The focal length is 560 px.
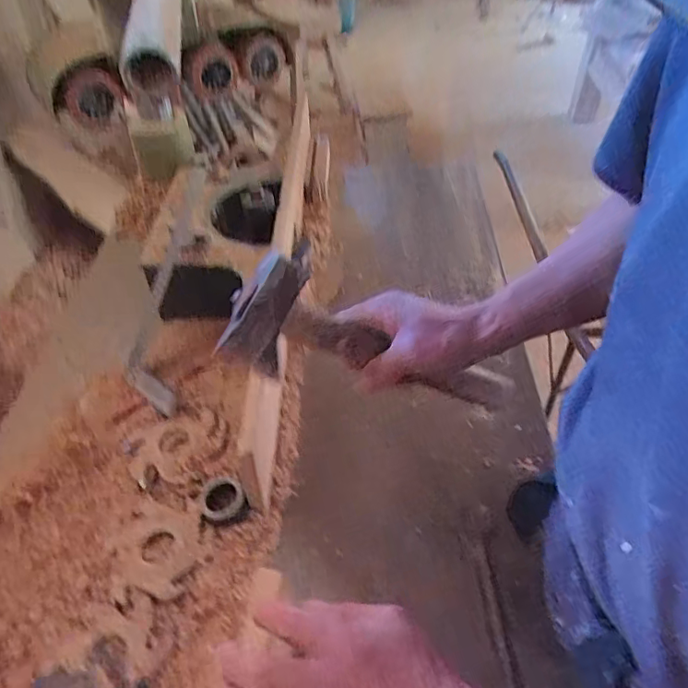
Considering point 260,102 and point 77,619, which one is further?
point 260,102

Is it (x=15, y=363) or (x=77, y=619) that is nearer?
(x=77, y=619)

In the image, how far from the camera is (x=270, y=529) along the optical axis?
61.6cm

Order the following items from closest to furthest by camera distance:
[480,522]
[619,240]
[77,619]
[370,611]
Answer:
[370,611], [619,240], [77,619], [480,522]

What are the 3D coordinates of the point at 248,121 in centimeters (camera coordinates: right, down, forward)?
(-27.6, -64.4, 162.8)

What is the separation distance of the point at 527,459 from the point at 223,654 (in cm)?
41.5

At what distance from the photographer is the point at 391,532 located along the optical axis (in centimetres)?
61.5

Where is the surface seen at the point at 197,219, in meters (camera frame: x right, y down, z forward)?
(-0.202, -0.173, 0.781)

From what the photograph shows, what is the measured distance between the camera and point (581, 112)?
2.41m

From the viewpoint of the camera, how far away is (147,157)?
107.6cm

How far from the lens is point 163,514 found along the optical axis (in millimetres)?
618

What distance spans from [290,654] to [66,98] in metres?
1.13

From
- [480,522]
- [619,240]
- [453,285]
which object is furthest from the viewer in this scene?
[453,285]

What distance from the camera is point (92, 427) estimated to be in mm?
691

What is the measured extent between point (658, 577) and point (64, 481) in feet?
1.95

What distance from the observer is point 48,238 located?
175.3 centimetres

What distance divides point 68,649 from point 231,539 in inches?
6.64

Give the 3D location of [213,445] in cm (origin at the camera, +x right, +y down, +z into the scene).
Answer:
(-15.4, 12.0, 66.7)

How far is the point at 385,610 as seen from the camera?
1.302 ft

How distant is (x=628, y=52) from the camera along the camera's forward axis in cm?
211.1

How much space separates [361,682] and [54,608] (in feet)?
1.18

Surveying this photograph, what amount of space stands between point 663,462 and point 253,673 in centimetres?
27.2

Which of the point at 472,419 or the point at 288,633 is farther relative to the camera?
the point at 472,419
